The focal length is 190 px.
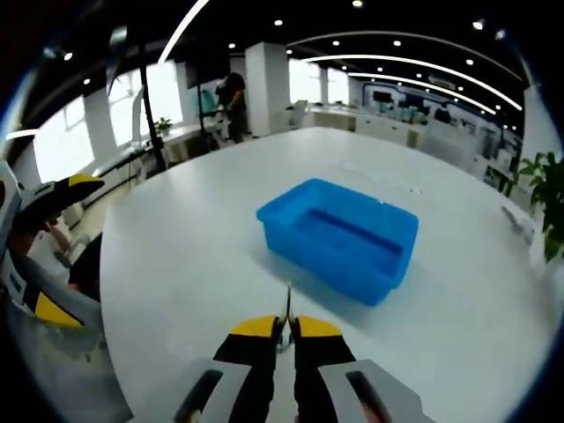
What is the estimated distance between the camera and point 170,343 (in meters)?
0.136

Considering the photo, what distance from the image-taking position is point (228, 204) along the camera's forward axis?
1.100 ft

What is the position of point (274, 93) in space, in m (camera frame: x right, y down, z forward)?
(-0.193, -2.531, 2.950)

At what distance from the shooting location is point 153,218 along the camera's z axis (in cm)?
31.9

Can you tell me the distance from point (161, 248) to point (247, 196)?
18.8cm

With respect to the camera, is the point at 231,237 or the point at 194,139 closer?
the point at 231,237

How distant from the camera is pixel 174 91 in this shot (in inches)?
95.31

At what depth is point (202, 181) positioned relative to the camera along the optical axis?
0.435 metres

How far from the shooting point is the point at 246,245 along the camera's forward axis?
0.814 feet

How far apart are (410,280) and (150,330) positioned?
30.9 centimetres

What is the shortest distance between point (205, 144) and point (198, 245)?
67.67 inches

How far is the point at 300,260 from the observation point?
208 mm

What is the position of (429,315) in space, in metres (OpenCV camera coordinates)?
(0.160, 0.100, 0.140)

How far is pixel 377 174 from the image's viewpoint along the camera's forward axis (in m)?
0.423

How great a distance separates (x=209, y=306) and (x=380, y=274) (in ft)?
0.562

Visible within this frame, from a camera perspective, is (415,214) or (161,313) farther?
(415,214)

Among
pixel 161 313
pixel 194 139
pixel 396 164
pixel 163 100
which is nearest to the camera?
pixel 161 313

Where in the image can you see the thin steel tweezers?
(288, 302)
